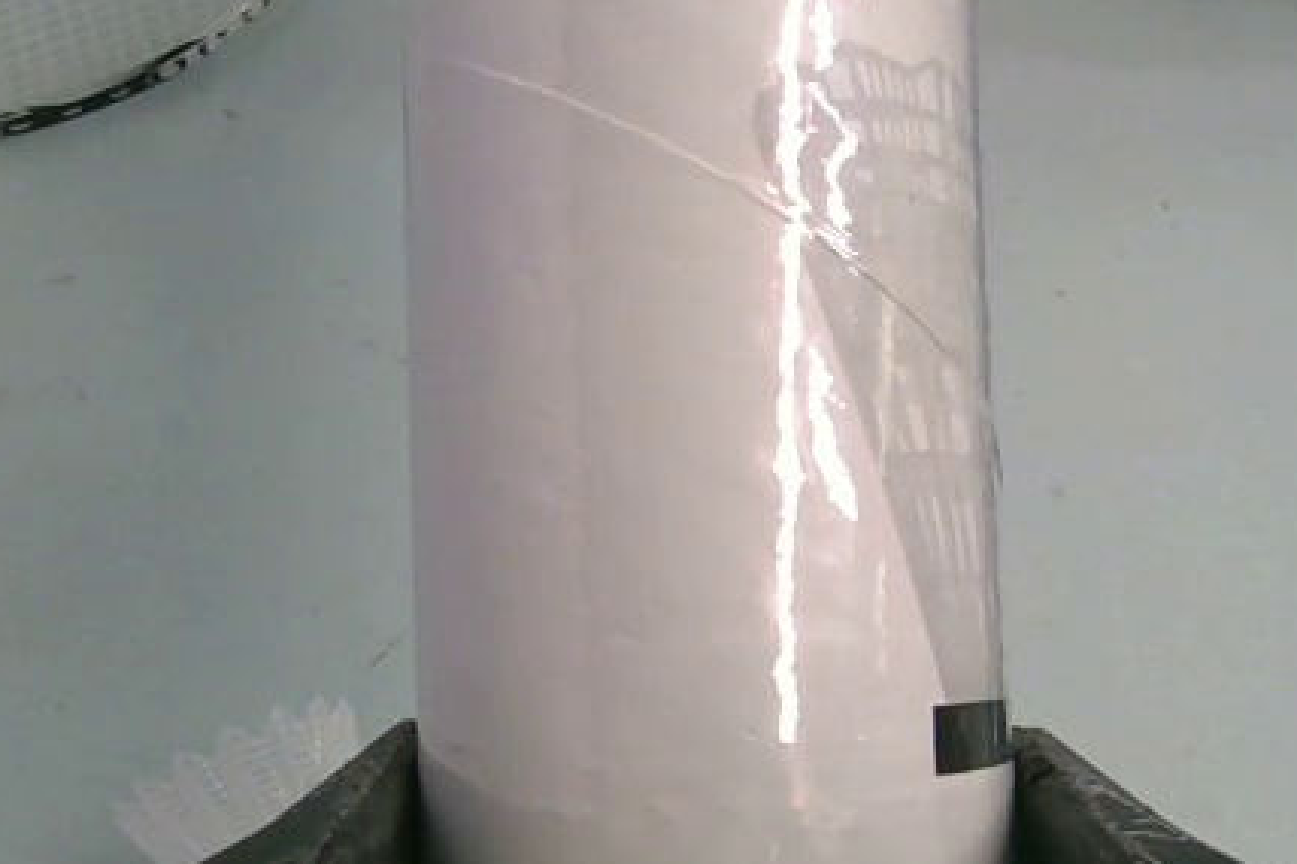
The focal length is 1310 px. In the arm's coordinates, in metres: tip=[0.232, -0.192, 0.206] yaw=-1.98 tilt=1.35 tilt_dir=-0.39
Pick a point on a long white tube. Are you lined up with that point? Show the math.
Long white tube: pixel (704, 444)
Where the gripper would land if lowered straight down: (729, 754)
Error right in the picture: about 0.003 m
Error up in the picture: about 0.008 m
Picture right, in the arm's axes = (cos(yaw), sin(yaw)) = (cos(-1.98), sin(-1.98)) = (-0.398, -0.917)
Picture up, in the arm's axes = (-sin(yaw), cos(yaw)) = (0.917, -0.398)
Move = error right * picture right + error up * picture up = 0.003 * (-0.398, -0.917) + 0.008 * (0.917, -0.398) = (0.006, -0.006) m
Target = tip + move = (0.232, -0.192) + (0.006, -0.006) = (0.238, -0.198) m
Length of the move = sqrt(0.006^2 + (-0.006)^2) = 0.008 m
Lined up (within 0.02 m)? 0.008 < 0.02, so yes
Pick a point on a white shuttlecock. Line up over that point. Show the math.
White shuttlecock: pixel (186, 813)
Where the gripper would land if lowered straight down: (729, 754)
Error right in the picture: about -0.169 m
Error up in the picture: about 0.058 m (measured parallel to the ground, though from here the point appears below the landing spot)
Picture right, in the arm's axes = (cos(yaw), sin(yaw)) = (cos(-1.98), sin(-1.98)) = (-0.398, -0.917)
Picture up, in the arm's axes = (-sin(yaw), cos(yaw)) = (0.917, -0.398)
Move = error right * picture right + error up * picture up = -0.169 * (-0.398, -0.917) + 0.058 * (0.917, -0.398) = (0.120, 0.132) m
Target = tip + move = (0.232, -0.192) + (0.120, 0.132) = (0.352, -0.060) m
Length of the move = sqrt(0.120^2 + 0.132^2) = 0.178 m
Lined up to begin with (within 0.02 m)? 0.178 >= 0.02, so no
